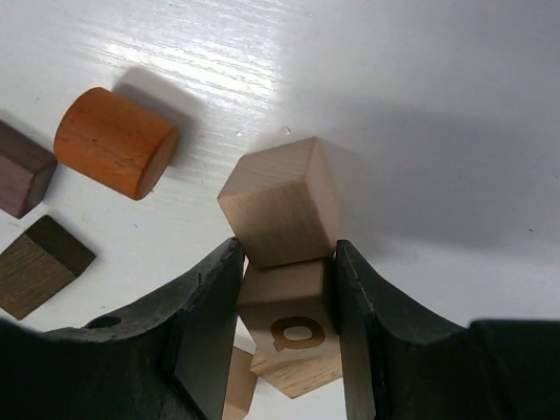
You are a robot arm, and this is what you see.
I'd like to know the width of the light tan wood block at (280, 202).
0.039 m

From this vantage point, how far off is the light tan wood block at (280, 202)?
0.124 m

